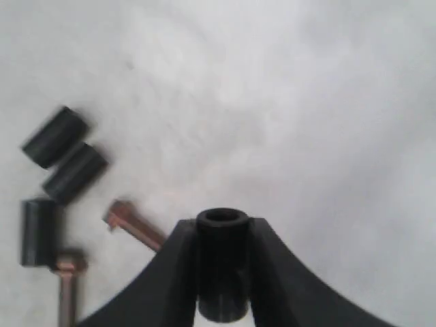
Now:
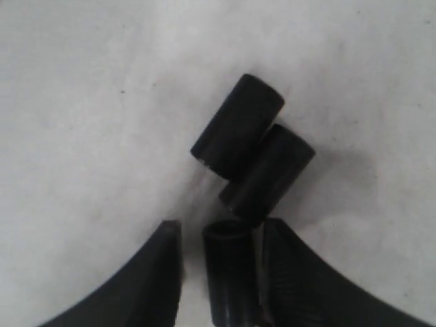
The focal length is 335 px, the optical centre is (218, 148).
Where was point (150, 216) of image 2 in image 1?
out of view
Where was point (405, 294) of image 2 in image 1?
hidden
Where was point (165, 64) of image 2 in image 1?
[3, 81]
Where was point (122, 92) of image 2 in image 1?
out of view
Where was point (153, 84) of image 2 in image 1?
out of view
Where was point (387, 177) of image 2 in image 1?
[150, 176]
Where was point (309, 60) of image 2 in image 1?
[104, 94]
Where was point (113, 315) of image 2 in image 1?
on the gripper
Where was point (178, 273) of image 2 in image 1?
on the gripper
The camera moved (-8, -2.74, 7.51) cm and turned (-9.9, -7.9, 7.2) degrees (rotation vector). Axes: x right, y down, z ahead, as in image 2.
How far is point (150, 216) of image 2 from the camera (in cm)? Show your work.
In image 1: out of view, so can't triangulate
Depth ≈ 12.9 cm
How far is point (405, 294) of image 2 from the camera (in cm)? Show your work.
In image 1: hidden, so can't triangulate
Depth ≈ 14.2 cm
